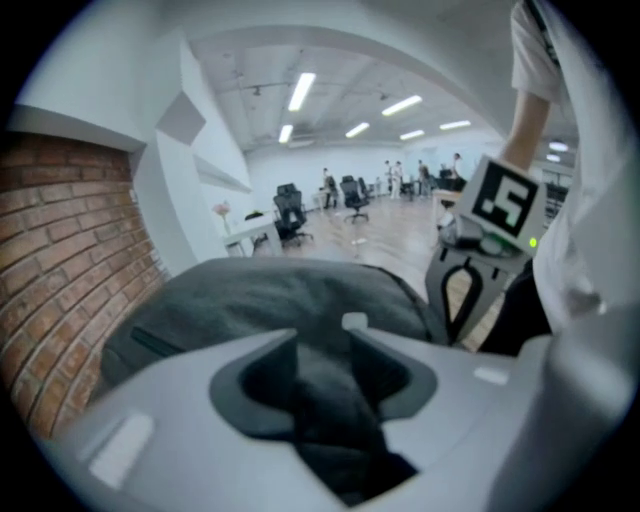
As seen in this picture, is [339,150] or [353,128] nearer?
[353,128]

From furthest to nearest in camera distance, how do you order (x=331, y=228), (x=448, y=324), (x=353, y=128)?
(x=353, y=128), (x=331, y=228), (x=448, y=324)

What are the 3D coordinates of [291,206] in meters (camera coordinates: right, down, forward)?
(-0.522, -0.884, 2.529)

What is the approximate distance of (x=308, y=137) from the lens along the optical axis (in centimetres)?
452.8

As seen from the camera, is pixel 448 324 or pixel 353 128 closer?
pixel 448 324

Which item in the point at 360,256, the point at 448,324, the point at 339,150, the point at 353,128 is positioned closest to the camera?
the point at 448,324

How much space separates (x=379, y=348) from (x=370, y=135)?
23.540ft

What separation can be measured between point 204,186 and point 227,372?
191.1cm

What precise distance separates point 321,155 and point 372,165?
218.0 cm

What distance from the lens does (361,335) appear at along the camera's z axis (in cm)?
7.9

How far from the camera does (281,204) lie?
96.99 inches

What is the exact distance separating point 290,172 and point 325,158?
1.421 m

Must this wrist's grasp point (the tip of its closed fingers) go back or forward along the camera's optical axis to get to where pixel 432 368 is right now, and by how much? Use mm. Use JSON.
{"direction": "back", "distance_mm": 71}

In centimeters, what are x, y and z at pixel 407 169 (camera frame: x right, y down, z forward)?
(371.6, -377.7, 542.4)

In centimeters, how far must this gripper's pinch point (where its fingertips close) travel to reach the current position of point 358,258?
199.1

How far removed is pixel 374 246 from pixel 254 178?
4759 millimetres

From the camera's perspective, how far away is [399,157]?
5.449 m

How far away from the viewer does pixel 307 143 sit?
15.163ft

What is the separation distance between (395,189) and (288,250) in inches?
185.88

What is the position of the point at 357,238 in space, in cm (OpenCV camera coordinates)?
(65.6, -33.3, 266.6)

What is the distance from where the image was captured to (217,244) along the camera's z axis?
899 mm

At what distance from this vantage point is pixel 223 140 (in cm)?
178.2

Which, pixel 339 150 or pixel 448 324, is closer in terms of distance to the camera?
pixel 448 324

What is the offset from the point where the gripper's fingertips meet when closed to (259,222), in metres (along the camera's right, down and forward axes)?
(-0.655, -0.414, 1.376)

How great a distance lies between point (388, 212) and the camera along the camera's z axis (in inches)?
150.63

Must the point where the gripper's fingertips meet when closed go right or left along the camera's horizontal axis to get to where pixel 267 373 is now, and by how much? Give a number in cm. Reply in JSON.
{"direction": "left", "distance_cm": 3.5}

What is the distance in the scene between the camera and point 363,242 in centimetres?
248.0
